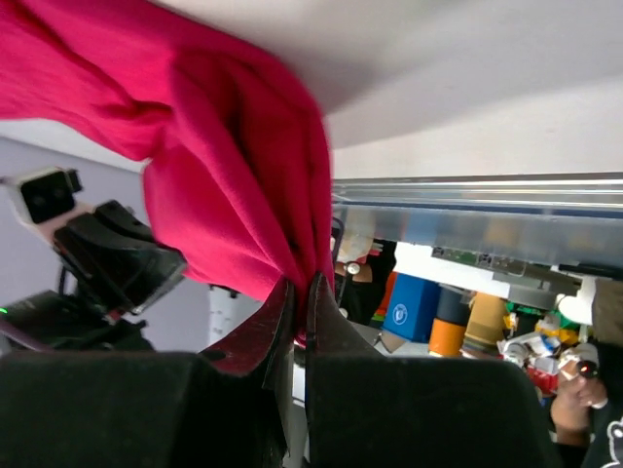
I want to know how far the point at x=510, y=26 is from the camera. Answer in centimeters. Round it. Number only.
9
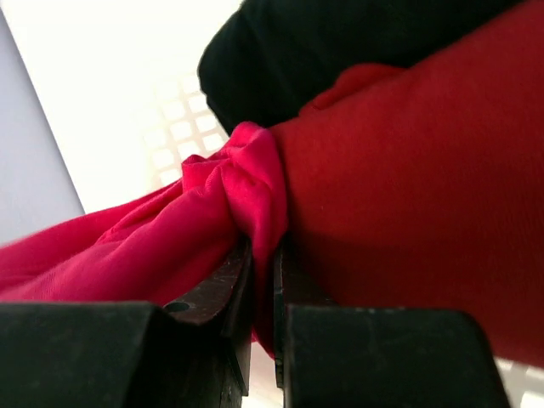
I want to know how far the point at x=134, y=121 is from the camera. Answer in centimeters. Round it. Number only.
39
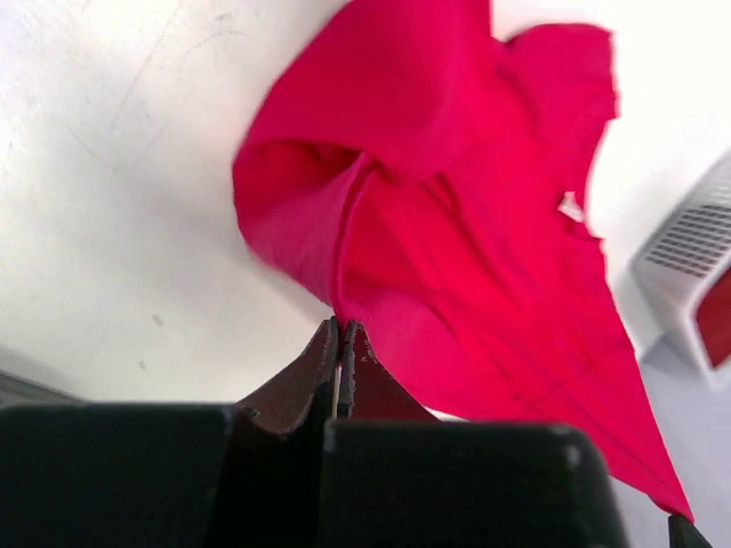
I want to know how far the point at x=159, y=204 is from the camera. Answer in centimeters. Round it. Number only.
30
